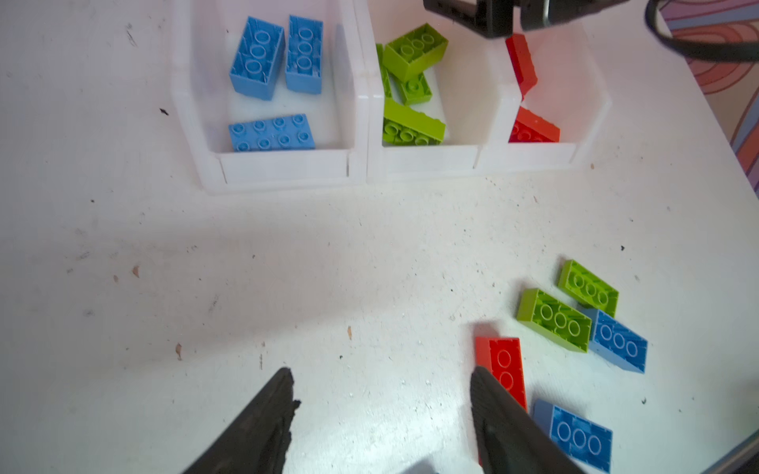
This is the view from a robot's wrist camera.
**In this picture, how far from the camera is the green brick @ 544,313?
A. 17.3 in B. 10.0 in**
B.

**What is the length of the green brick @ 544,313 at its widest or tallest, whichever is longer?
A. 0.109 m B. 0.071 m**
B.

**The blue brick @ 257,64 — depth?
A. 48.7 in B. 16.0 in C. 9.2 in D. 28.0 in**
C.

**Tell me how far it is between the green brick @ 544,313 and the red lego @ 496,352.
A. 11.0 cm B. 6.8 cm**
B.

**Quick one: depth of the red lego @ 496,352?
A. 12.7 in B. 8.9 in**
B.

